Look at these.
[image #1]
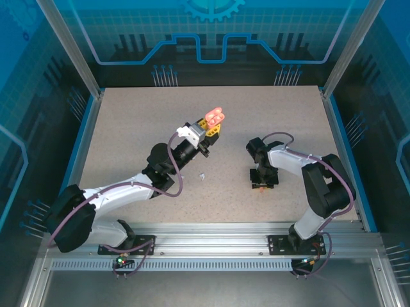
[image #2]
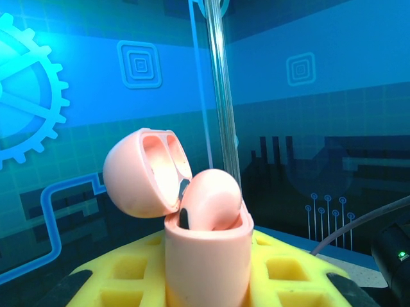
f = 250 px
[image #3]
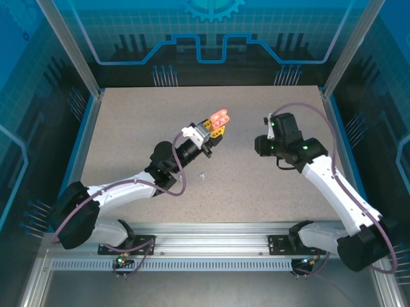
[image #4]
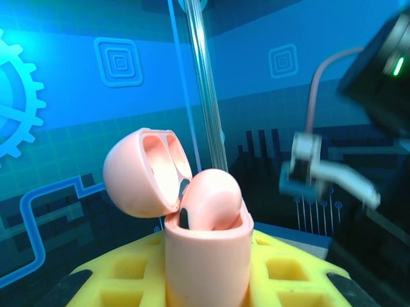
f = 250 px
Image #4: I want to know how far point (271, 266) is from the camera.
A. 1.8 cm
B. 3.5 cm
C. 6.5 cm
C
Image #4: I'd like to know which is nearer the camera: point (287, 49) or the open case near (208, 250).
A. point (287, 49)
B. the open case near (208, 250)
B
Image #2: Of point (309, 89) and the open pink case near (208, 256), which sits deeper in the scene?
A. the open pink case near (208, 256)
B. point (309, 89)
B
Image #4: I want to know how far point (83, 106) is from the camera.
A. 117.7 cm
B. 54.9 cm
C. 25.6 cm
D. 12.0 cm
B
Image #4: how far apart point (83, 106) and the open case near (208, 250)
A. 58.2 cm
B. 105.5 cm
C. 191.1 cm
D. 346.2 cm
A
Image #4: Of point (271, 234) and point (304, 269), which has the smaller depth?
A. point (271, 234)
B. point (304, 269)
B
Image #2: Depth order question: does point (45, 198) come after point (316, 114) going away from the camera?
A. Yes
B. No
B
